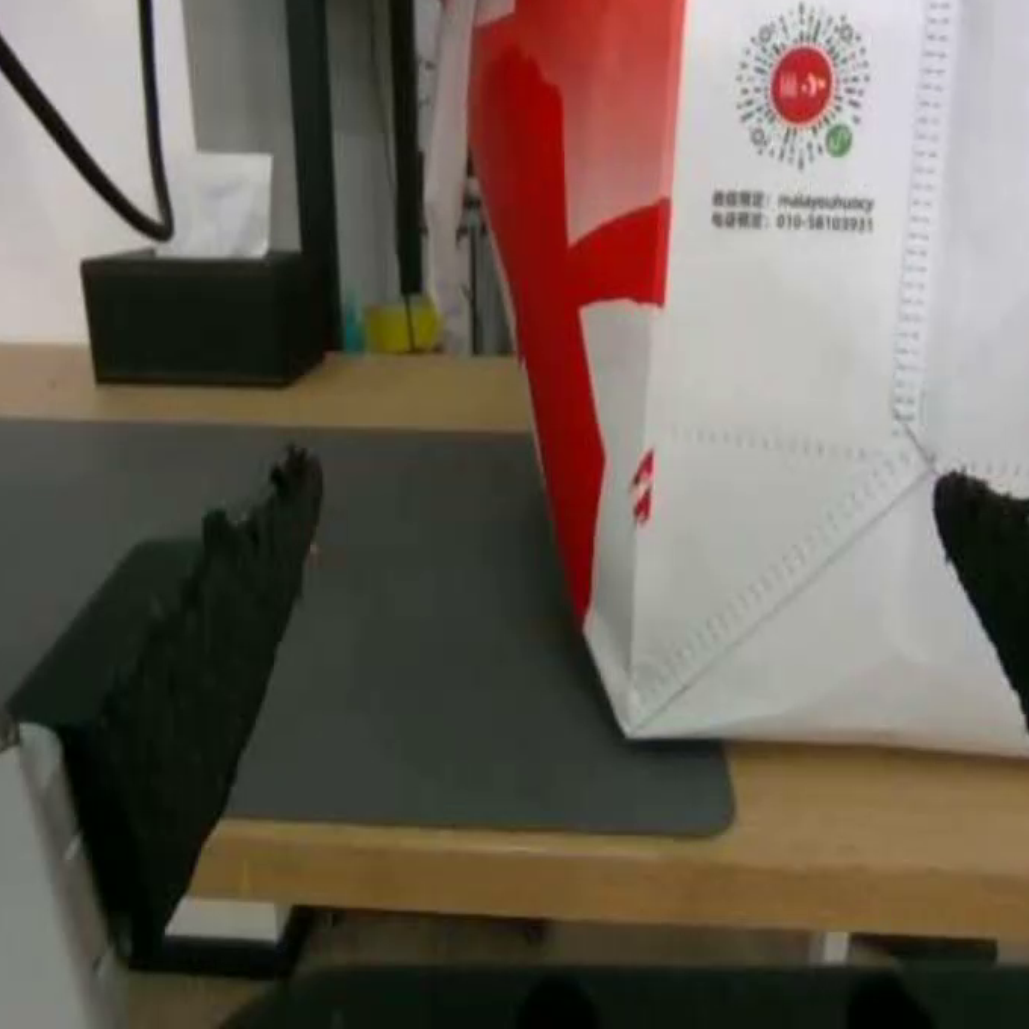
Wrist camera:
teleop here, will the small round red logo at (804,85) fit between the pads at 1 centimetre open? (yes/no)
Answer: no
